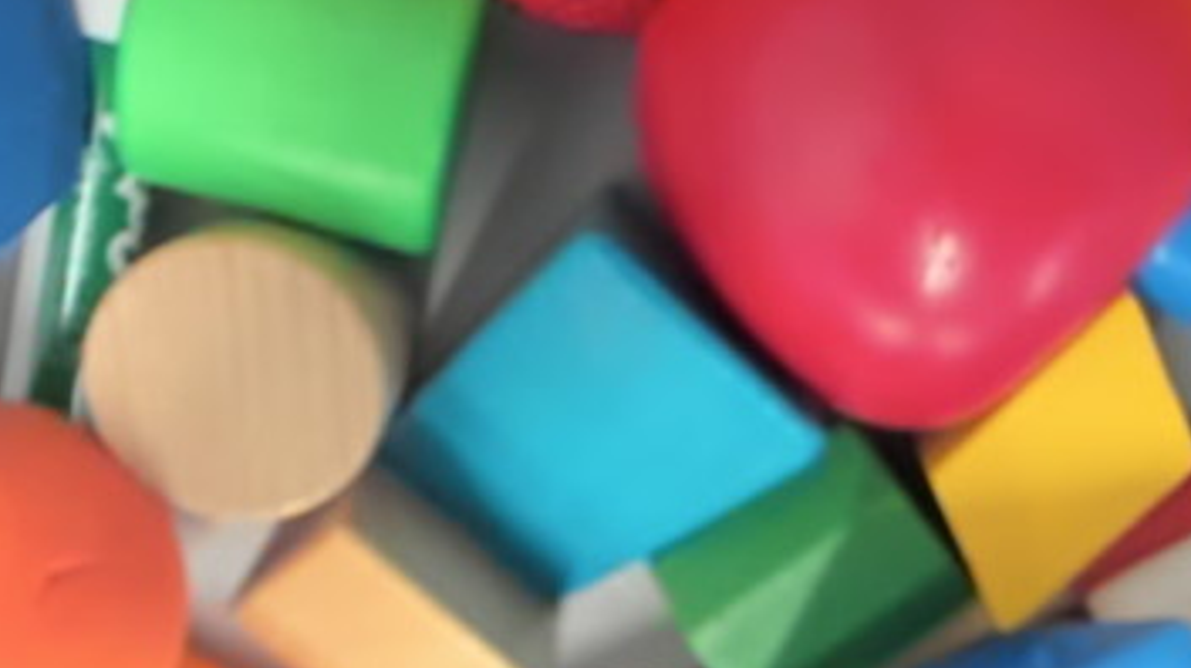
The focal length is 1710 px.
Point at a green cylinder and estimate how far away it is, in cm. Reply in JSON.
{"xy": [295, 52], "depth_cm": 23.7}
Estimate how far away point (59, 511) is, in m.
0.234
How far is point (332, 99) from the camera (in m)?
0.238
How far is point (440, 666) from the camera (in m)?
0.277
